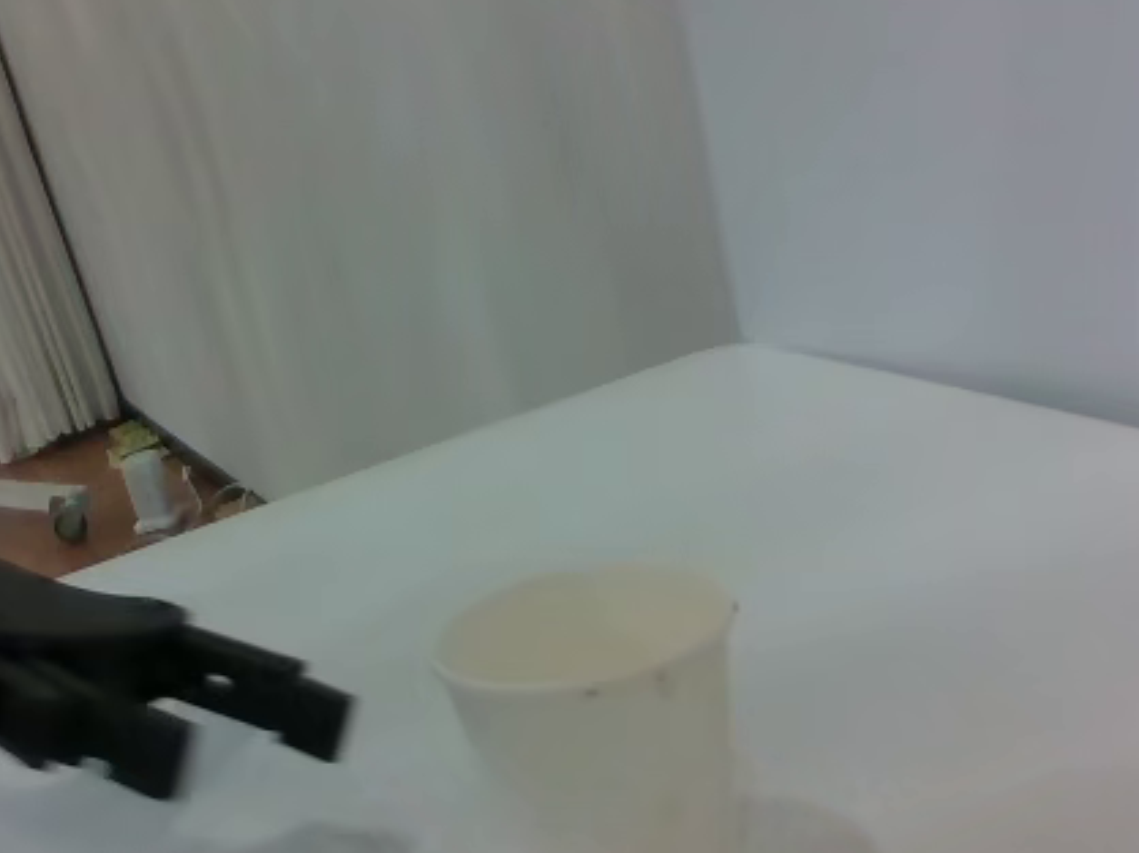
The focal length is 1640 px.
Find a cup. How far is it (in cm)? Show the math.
Position in the image: (598, 753)
Opposite edges: (486, 767), (734, 761)
Span in the image = √((734 − 486)² + (767 − 761)²) = 248 px
Real span ≈ 6.0 cm
Depth = focal length × real span / span in the image = 1640 × 6.0 / 248 = 39.7 cm
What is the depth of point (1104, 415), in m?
0.681
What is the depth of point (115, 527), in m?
3.932
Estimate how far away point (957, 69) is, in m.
0.684
